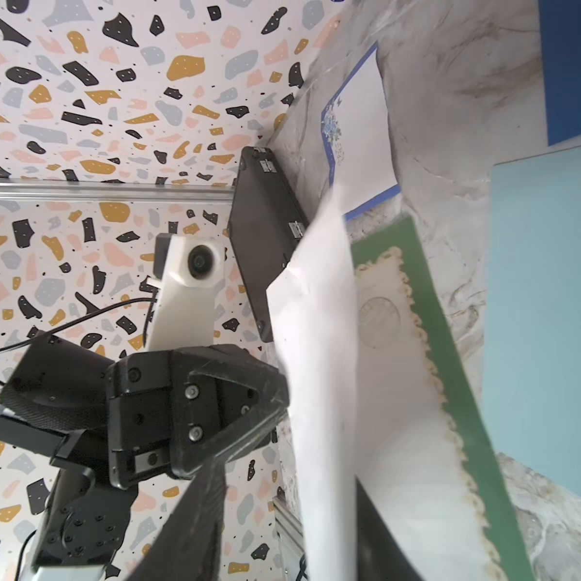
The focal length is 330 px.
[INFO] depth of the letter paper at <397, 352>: 124 mm
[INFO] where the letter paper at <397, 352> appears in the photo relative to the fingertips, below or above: Above
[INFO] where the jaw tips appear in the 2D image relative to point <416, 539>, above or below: Above
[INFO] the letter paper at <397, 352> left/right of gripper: Right
